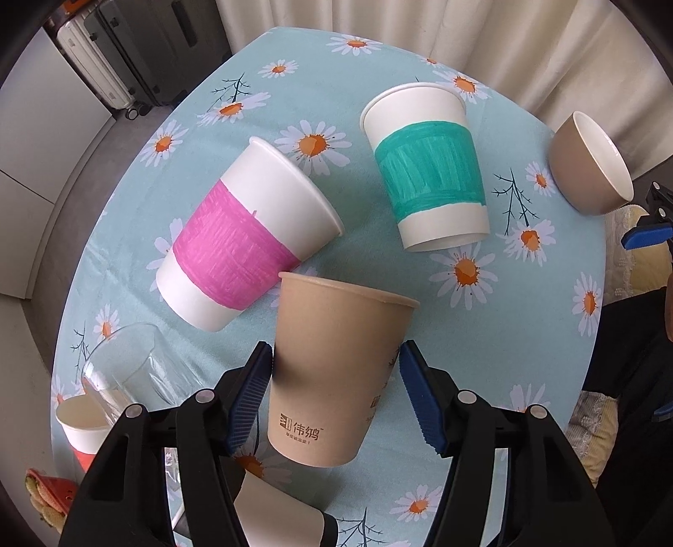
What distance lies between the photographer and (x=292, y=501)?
121 mm

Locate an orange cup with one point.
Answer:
[80,429]

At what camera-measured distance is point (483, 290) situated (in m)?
0.166

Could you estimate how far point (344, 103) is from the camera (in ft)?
0.639

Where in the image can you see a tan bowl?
[589, 164]

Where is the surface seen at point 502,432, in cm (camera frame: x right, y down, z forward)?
(5.3, 4.8, 6.1)

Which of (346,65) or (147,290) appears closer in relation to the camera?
(147,290)

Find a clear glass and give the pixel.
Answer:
[131,375]

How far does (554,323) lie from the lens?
6.32 inches

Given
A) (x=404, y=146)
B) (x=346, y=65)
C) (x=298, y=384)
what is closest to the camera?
(x=298, y=384)

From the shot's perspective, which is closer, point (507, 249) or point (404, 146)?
point (404, 146)

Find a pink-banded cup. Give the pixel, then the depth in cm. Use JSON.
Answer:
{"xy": [248, 248], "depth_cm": 10.5}

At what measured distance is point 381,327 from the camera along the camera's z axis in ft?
0.322

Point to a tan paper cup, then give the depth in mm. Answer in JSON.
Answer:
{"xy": [332, 370], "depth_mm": 97}

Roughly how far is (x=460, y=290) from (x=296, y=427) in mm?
135

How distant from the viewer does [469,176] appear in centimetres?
11.7

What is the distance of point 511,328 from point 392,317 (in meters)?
0.126

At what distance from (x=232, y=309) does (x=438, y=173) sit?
12.3cm

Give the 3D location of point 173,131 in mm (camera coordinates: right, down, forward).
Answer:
(-167, -153, 192)

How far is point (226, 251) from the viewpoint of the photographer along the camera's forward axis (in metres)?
0.105

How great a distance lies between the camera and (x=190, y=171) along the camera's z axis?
0.182 metres

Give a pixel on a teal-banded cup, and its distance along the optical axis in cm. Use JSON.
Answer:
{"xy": [429, 168], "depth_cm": 11.9}

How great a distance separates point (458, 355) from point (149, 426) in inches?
6.88
